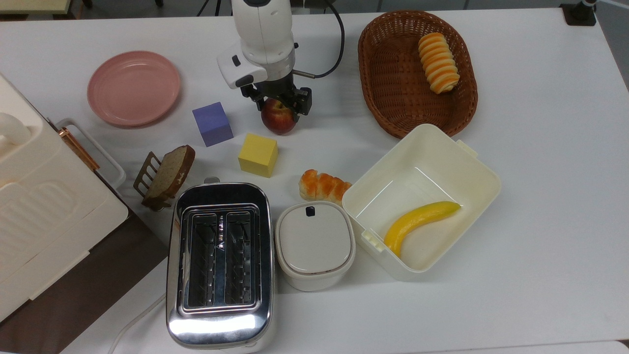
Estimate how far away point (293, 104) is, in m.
0.860
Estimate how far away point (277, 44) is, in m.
0.673
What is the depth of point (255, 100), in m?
0.889
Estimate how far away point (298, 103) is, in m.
0.877
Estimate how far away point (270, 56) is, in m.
0.695
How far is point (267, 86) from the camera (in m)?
0.779
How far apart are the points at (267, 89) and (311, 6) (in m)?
0.161
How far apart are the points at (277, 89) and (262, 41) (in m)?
0.139
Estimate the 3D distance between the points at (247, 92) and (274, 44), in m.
0.218
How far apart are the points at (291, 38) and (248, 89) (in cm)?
20.8
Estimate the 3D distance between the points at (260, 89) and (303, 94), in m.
0.083
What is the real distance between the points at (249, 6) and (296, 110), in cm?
28.8
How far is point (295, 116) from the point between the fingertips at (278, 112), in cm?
4.8
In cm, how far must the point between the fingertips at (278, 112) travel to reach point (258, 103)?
5.0
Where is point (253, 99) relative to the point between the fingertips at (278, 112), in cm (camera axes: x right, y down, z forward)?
-4.9, -2.1, -3.9
